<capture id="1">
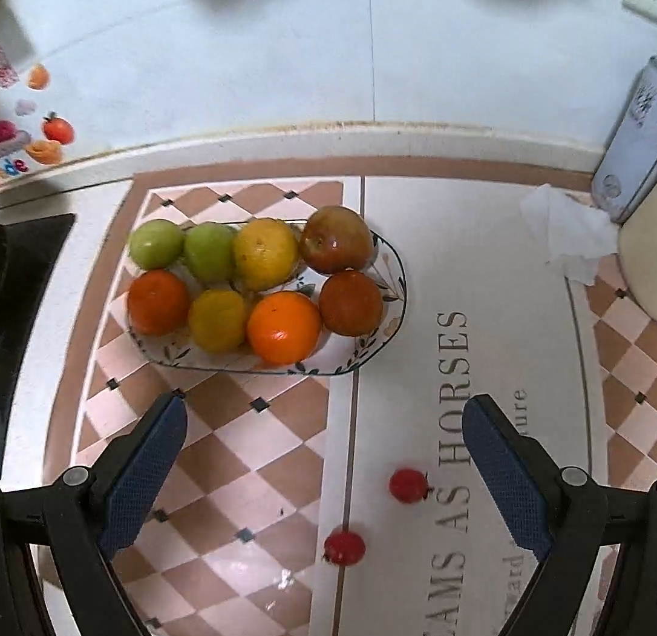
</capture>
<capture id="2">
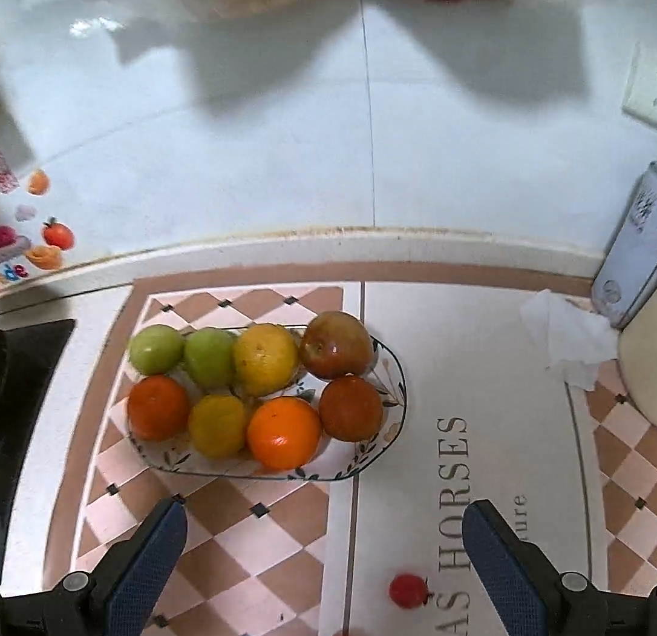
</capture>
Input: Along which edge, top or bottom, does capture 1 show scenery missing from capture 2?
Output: bottom
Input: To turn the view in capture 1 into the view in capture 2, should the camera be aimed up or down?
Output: up
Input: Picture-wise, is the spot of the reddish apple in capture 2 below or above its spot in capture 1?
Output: below
